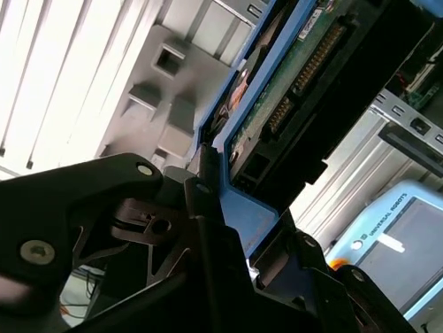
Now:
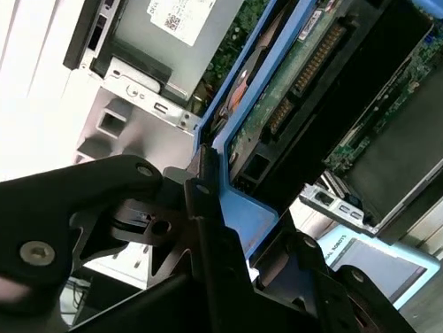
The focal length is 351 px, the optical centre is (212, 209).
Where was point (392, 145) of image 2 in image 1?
out of view
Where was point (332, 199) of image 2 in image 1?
[429, 127]
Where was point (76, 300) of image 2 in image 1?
[89, 290]
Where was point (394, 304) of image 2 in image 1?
out of view
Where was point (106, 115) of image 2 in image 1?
[163, 53]
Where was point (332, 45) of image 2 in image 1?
moved
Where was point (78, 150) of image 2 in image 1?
[130, 93]
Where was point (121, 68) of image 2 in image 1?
out of view
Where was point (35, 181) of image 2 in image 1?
on the gripper
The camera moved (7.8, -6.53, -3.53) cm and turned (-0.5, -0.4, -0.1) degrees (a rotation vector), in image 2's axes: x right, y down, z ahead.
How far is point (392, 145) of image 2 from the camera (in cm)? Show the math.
Same point in image 1: out of view, so can't triangulate
Estimated depth ≈ 42.7 cm
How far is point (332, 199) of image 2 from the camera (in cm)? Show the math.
Same point in image 1: (429, 127)
Lens distortion: small
Without the rotation = (429, 127) rotated by (0.5, 0.4, 0.1) degrees = (433, 124)
Parallax in x = 433 - 332 = 101 px
Pixels from centre = 433 - 212 = 221 px
Depth = (focal length × move right - pixels from centre × move ahead) / parallax = (351 × 7.8 - 221 × (-3.53)) / 101 = (2737.8 - (-780.13)) / 101 = 3517.93 / 101 = 34.8 cm
